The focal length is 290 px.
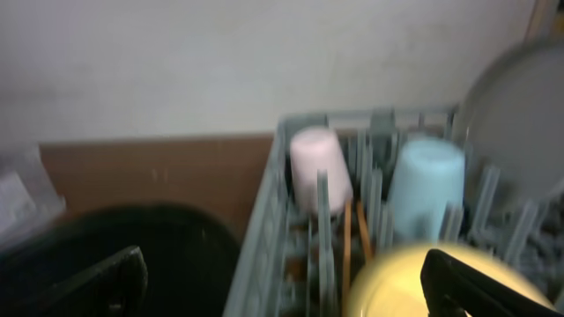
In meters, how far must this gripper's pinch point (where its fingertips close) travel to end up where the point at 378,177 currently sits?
0.212

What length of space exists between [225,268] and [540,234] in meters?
0.327

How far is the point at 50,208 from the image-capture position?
43.5 cm

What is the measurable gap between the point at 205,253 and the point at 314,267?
132mm

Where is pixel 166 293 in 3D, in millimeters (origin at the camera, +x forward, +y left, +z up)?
(293, 116, -140)

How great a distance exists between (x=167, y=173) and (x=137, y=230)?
0.519ft

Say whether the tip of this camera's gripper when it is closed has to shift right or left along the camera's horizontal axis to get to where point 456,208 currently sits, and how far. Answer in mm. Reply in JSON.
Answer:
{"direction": "right", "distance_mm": 142}

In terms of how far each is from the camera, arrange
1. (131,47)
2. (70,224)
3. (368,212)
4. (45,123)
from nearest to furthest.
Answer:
(368,212)
(70,224)
(131,47)
(45,123)

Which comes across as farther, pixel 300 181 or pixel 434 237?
pixel 300 181

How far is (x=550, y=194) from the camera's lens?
257 millimetres

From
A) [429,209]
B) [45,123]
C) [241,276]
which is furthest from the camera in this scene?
[45,123]

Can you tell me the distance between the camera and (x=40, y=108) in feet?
2.272

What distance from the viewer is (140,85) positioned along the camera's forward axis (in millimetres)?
632

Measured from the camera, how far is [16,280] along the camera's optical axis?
1.096 ft

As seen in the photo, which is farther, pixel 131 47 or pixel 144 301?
pixel 131 47

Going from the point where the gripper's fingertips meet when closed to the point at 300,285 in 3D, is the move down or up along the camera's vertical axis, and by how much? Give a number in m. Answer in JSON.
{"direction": "down", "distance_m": 0.086}

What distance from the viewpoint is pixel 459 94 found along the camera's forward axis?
556 mm

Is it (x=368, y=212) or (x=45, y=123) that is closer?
(x=368, y=212)

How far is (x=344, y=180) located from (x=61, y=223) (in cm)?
42.1

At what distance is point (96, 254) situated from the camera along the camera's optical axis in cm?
35.4

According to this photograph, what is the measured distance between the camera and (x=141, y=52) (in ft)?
1.955

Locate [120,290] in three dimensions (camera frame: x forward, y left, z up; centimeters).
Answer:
(8.1, 4.5, -3.8)

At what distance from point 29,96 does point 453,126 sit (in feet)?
2.935

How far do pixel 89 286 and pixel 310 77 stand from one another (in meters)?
0.554

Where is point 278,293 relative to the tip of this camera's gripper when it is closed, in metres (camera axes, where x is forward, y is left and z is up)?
(0.165, 0.000, -0.089)

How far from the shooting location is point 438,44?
1.705 ft

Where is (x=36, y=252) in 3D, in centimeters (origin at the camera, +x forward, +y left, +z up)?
(36.9, 31.7, -12.3)
